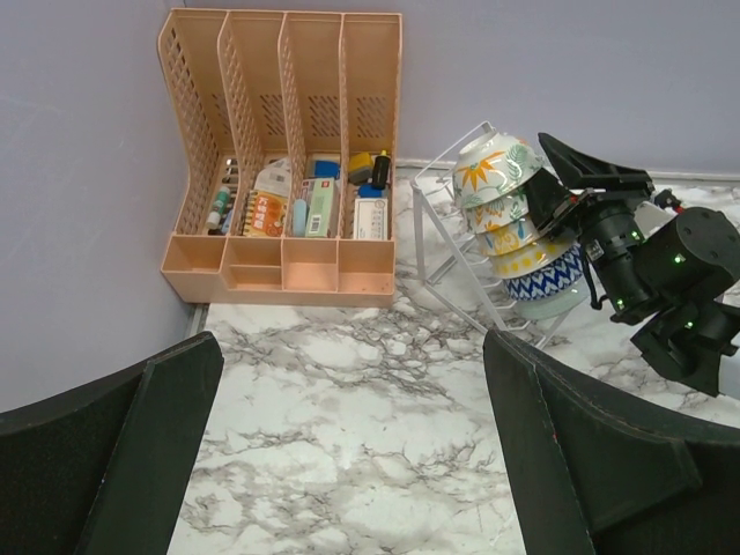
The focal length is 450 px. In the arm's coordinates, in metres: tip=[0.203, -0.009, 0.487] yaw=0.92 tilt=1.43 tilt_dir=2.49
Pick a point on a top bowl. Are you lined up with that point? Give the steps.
Top bowl: at (497, 162)
Spot straight below the gripper: (368, 504)
Offset right in the picture: about 0.153 m
Offset up in the picture: about 0.326 m
Picture right, in the arm's axes = (cos(yaw), sin(yaw)) = (cos(0.92), sin(0.92)) = (0.606, 0.796)
Picture up, in the arm's axes = (-sin(yaw), cos(yaw)) = (-0.796, 0.606)
Move = offset right * picture right + offset up * picture up = 0.153 * (0.606, 0.796) + 0.326 * (-0.796, 0.606) = (-0.167, 0.319) m
New position = tip + move = (0.203, -0.009) + (-0.167, 0.319) = (0.036, 0.310) m
Length of the move = sqrt((-0.167)^2 + 0.319^2) = 0.360 m
Lined up (within 0.02 m)? 0.360 >= 0.02, so no
